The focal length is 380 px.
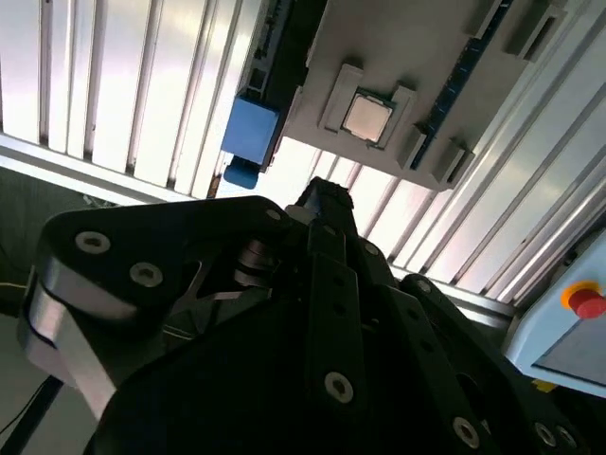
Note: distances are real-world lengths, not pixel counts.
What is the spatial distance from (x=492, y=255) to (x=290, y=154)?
0.24 m

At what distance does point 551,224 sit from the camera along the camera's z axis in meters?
0.38

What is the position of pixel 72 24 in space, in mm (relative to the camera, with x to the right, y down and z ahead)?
(-181, -159, 294)

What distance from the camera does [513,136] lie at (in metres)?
0.33

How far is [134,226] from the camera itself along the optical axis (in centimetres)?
8.4

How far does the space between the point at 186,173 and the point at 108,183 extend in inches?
3.22

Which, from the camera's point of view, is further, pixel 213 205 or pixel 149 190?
pixel 149 190

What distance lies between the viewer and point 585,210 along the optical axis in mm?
367

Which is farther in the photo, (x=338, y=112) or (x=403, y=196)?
(x=403, y=196)

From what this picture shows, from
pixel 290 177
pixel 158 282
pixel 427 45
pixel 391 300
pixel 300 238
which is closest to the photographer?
pixel 158 282

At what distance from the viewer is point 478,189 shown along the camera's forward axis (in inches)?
14.12

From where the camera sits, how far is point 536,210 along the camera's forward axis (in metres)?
0.37

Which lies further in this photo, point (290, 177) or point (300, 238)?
point (290, 177)

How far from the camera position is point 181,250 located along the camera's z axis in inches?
3.31

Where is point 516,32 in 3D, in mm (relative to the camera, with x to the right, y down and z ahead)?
(159, -142, 274)

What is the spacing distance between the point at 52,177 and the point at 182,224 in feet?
1.13

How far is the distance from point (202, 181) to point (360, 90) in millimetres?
168

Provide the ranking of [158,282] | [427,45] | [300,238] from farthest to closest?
1. [427,45]
2. [300,238]
3. [158,282]

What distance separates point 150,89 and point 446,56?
0.798ft

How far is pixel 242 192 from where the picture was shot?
0.37 metres

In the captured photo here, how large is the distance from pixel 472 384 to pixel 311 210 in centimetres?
7.6

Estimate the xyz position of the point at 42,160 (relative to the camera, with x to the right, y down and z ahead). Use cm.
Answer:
(-24.7, -6.2, 35.4)

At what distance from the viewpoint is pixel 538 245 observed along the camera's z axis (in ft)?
1.28
